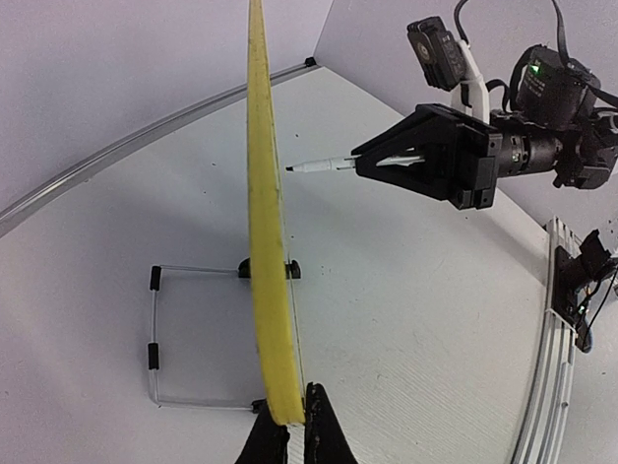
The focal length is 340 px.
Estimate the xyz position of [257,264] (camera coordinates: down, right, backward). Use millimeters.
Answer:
(6, -9, -59)

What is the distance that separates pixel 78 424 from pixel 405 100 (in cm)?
87.1

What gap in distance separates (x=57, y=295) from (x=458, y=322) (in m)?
0.524

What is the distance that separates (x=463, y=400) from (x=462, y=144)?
32.9 centimetres

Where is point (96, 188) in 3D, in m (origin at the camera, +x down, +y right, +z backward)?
(-0.059, -0.292, -0.396)

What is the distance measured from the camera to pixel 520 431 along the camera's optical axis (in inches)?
14.16

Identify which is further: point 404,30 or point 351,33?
point 351,33

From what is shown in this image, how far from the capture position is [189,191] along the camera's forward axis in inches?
17.33

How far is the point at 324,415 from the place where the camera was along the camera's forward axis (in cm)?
7.4

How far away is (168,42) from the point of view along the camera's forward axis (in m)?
0.431

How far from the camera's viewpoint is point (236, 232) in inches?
16.71

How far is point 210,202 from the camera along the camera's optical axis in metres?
0.440

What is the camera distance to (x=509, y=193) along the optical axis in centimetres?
74.2

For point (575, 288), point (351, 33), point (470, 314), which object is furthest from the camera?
point (351, 33)

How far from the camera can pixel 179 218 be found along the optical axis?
1.352ft

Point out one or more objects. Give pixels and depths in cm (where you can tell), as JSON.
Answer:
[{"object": "thin wire stand", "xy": [153, 331]}, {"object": "marker", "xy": [323, 165], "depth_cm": 25.3}]

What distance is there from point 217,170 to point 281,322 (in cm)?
45.6

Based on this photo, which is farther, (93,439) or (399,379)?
(399,379)
